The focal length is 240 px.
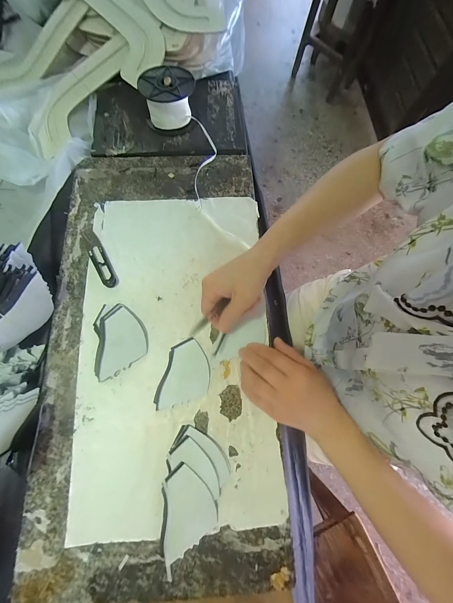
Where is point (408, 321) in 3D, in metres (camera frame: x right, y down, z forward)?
(0.149, 0.017, 0.199)

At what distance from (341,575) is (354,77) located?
2533 mm

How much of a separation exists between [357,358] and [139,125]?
0.543 m

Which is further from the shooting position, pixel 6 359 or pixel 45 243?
pixel 45 243

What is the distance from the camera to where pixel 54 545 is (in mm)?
268

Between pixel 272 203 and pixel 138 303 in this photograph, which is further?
pixel 272 203

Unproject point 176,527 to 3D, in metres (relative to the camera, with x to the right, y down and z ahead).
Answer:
(-0.056, 0.254, 0.273)

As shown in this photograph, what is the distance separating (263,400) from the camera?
28.3 centimetres

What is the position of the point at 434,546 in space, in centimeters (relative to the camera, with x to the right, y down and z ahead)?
(19.8, 23.4, 23.1)

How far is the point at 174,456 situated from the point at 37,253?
35.3cm

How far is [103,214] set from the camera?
1.279 feet

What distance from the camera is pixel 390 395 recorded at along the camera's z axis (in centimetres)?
23.0

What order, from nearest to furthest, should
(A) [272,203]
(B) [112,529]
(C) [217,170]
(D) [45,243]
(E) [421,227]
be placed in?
1. (E) [421,227]
2. (B) [112,529]
3. (D) [45,243]
4. (C) [217,170]
5. (A) [272,203]

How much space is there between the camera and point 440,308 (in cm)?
17.8

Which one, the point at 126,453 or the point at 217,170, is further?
the point at 217,170

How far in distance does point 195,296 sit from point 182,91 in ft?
1.163

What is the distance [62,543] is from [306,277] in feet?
3.774

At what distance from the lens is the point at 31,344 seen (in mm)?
343

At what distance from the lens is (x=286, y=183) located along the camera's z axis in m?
1.408

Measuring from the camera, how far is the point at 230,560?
0.271 m

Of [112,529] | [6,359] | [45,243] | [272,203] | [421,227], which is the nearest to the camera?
[421,227]

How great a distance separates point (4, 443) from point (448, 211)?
526mm

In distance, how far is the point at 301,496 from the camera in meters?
0.401
